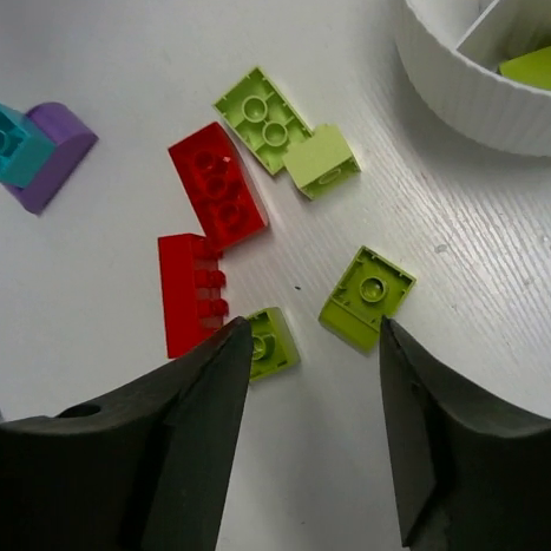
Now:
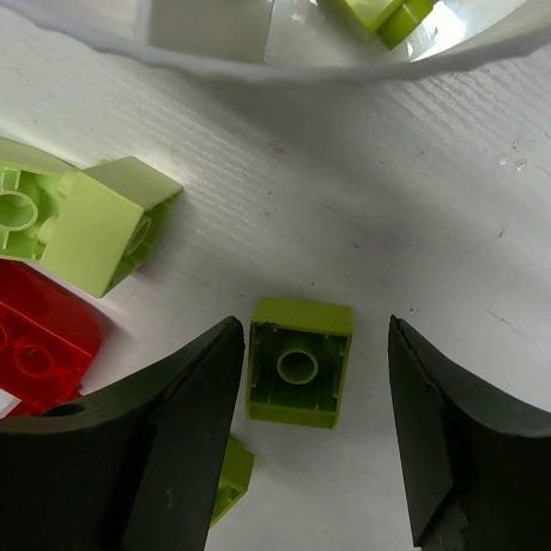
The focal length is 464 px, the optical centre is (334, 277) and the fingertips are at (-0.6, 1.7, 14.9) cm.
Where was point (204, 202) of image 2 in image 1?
[366, 185]
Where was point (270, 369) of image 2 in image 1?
[355, 283]
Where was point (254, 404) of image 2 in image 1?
[331, 301]
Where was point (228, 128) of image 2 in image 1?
[402, 154]
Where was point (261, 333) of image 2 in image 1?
[363, 256]
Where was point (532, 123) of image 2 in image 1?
out of view
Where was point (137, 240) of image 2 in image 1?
[327, 178]
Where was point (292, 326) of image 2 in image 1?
[384, 258]
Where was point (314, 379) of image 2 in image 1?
[379, 301]
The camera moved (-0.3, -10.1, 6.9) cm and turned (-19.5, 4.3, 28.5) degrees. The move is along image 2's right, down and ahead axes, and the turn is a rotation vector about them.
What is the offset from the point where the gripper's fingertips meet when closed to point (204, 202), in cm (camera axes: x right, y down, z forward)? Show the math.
Same point in image 1: (366, 185)
Lens distortion: small
Without the rotation = (366, 185) rotated by (19.5, -4.3, -28.5) degrees = (237, 12)
Parallax in y = 12 - 202 = -190 px
Pixels from centre = 12 - 277 = -265 px
Depth = (focal length · move down - pixels from centre · move ahead) / parallax = (464 · (-10.1) - (-265) · 6.9) / (-190) = (-4686.4 - (-1828.5)) / (-190) = -2857.9 / (-190) = 15.0 cm
Right of the camera = (x - centre x) · depth / focal length = (204 - 334) · 15.0 / 464 = -4.2 cm
Down from the camera = (y - centre y) · depth / focal length = (202 - 277) · 15.0 / 464 = -2.4 cm
From the fingertips = (right, down, depth) - fingertips = (-4.2, -2.4, 15.0) - (-0.6, 1.7, 14.9) = (-3.6, -4.1, 0.1) cm
Would the fingertips close on that exact spot? no
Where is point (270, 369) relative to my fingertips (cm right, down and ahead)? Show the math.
Same point in image 1: (355, 283)
Lens distortion: small
Without the rotation = (355, 283) rotated by (19.5, -4.3, -28.5) degrees = (281, 123)
Parallax in y = 123 - 369 = -246 px
Pixels from centre = 123 - 277 = -154 px
Depth = (focal length · move down - pixels from centre · move ahead) / parallax = (464 · (-10.1) - (-154) · 6.9) / (-246) = (-4686.4 - (-1062.6)) / (-246) = -3623.8 / (-246) = 14.7 cm
Right of the camera = (x - centre x) · depth / focal length = (270 - 334) · 14.7 / 464 = -2.0 cm
Down from the camera = (y - centre y) · depth / focal length = (369 - 277) · 14.7 / 464 = 2.9 cm
From the fingertips = (right, down, depth) - fingertips = (-2.0, 2.9, 14.7) - (-0.6, 1.7, 14.9) = (-1.4, 1.2, -0.2) cm
Would the fingertips close on that exact spot? yes
